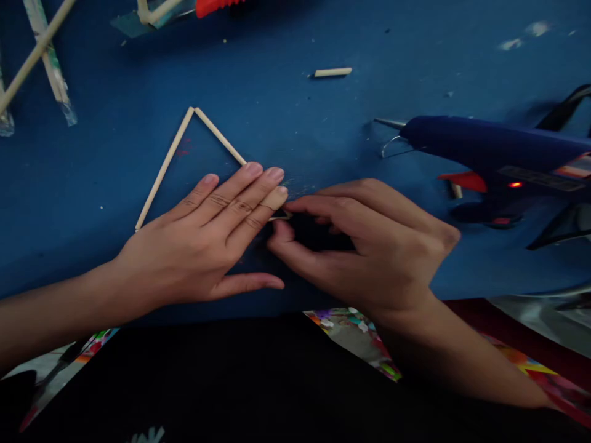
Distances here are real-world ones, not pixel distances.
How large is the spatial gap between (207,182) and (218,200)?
0.021 metres

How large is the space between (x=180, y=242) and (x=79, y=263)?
0.114 m

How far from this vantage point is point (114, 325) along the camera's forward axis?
0.106m

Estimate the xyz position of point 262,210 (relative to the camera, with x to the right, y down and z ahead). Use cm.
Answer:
(-2.5, -1.2, 16.3)

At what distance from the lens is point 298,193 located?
7.42 inches

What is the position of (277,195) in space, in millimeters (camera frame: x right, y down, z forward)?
(-14, -28, 169)

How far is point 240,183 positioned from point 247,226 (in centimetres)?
4.6

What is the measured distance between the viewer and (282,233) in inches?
6.70

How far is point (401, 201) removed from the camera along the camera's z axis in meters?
0.155

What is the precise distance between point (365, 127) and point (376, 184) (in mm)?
81

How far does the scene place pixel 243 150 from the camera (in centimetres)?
15.9

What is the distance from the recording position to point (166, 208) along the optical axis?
0.145 metres

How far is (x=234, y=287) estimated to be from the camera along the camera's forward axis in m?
0.156

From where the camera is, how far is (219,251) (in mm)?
132

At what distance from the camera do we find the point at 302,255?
0.165 meters

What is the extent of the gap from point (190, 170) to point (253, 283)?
5.29 inches

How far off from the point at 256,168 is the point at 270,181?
1.7 cm

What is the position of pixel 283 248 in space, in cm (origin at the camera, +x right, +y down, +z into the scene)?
(-0.9, 2.8, 16.6)
